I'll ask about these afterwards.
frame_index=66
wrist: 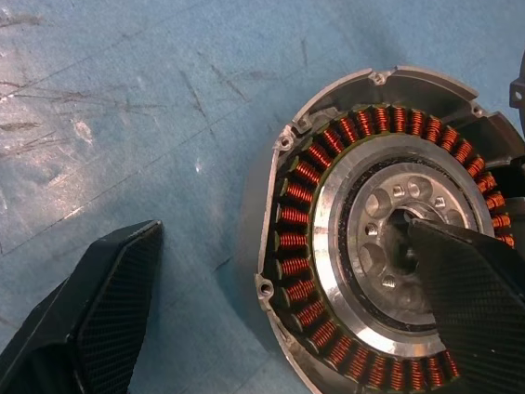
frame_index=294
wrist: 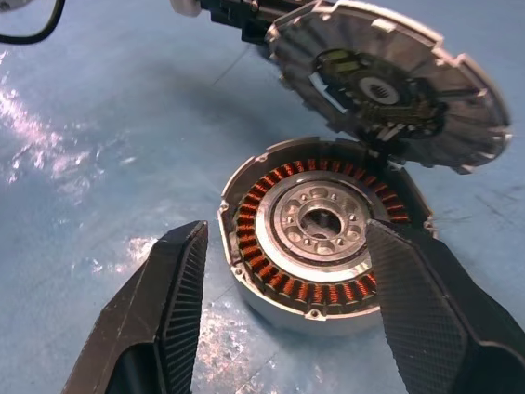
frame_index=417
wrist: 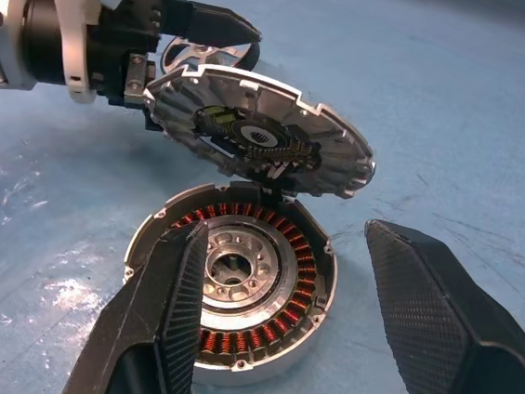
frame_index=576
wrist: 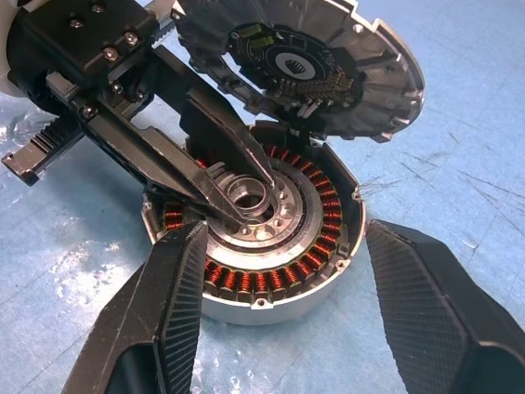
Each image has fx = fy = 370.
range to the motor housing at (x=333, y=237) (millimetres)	157
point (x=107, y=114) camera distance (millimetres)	139
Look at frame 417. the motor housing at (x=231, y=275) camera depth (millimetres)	180
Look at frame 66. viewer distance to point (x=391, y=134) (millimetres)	109
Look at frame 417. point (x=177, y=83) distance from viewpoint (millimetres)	132
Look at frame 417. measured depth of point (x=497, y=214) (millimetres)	239
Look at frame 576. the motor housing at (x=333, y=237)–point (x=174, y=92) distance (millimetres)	94
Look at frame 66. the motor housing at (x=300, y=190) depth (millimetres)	100
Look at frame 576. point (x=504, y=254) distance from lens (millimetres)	198
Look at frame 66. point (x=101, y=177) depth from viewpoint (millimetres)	104
